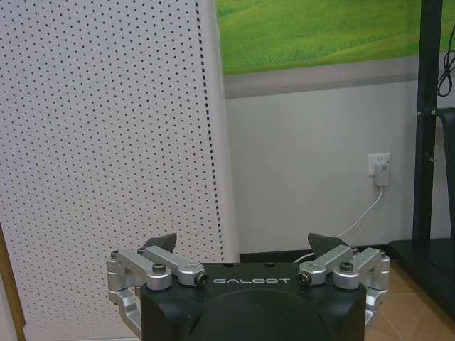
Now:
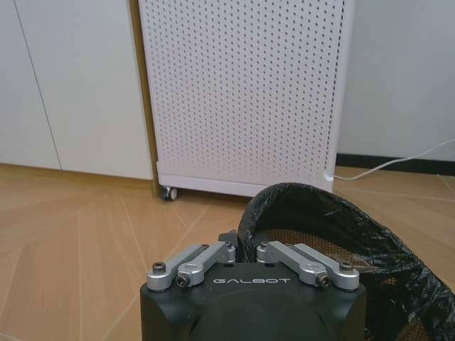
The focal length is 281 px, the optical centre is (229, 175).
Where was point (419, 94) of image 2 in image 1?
[311, 190]
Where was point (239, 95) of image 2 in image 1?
[116, 241]
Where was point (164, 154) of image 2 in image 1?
[32, 317]
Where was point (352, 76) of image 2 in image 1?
[248, 179]
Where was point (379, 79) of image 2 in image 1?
[274, 179]
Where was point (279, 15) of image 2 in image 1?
[147, 158]
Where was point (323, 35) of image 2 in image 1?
[196, 176]
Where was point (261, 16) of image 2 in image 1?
[127, 160]
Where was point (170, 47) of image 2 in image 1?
[26, 195]
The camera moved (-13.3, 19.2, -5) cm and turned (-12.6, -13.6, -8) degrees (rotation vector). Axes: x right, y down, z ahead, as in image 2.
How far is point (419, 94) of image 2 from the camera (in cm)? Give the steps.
Same point in image 1: (311, 190)
Lens distortion: small
Corrected for the turn = (311, 190) rotated by (12.6, 13.6, 8) degrees = (393, 144)
Shift in y = 144 - 94 = 50 px
Pixels from centre = 144 - 175 = -31 px
Depth = (focal length * move down - pixels from centre * move ahead) / shift = (281 * 19.2 - (-31) * (-5)) / 50 = (5395.2 - 155) / 50 = 5240.2 / 50 = 104.8 cm
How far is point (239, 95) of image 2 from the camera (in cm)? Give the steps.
Same point in image 1: (116, 241)
Lens distortion: small
Corrected for the turn = (116, 241) rotated by (12.6, 13.6, 8) degrees = (186, 165)
Shift in y = 165 - 95 = 70 px
Pixels from centre = 165 - 175 = -10 px
Depth = (focal length * move down - pixels from centre * move ahead) / shift = (281 * 19.2 - (-10) * (-5)) / 70 = (5395.2 - 50) / 70 = 5345.2 / 70 = 76.4 cm
